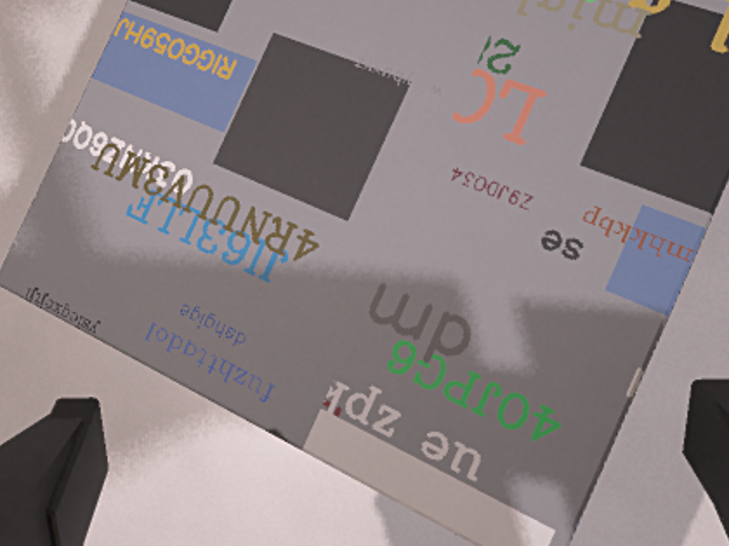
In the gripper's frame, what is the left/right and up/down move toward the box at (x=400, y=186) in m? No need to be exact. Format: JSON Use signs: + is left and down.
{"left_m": 0.00, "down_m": -0.03}
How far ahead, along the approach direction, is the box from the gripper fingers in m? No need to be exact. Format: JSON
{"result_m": 0.05}
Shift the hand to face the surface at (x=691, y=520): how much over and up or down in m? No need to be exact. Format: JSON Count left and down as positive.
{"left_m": -0.07, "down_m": 0.05}
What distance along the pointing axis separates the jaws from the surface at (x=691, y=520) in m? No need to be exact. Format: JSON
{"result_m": 0.04}
